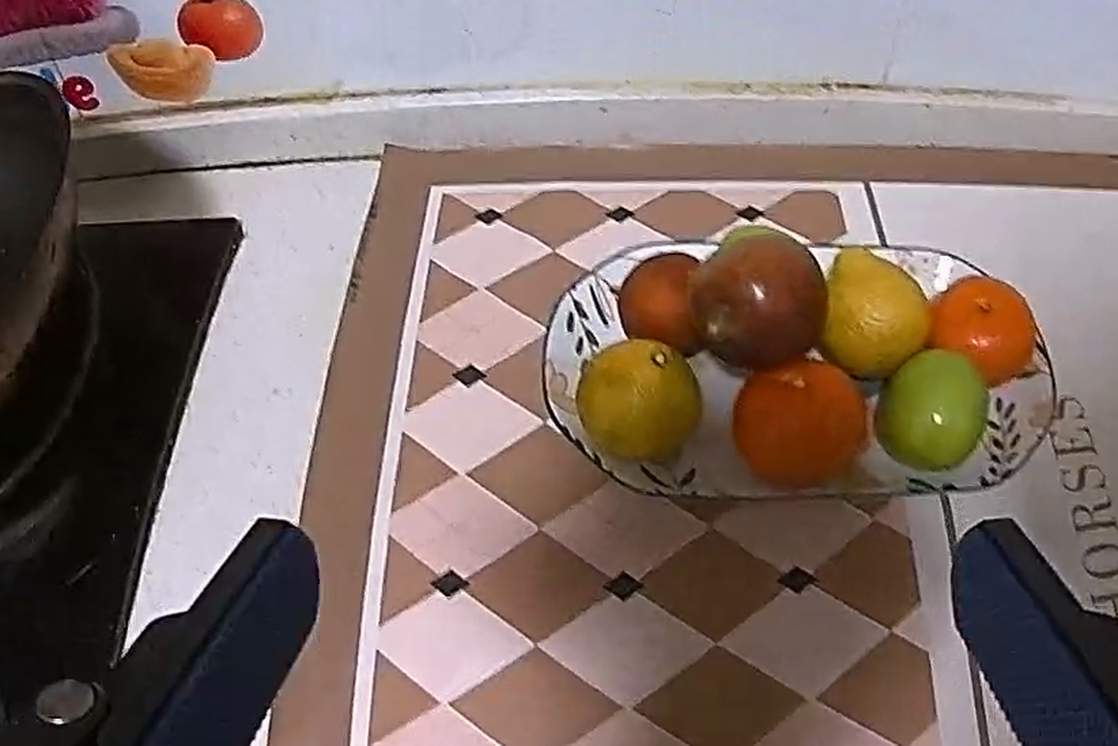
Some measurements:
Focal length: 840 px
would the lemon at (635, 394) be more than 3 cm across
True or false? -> True.
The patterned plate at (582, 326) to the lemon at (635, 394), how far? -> 8.4 cm.
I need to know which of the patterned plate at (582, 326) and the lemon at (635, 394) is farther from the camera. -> The patterned plate.
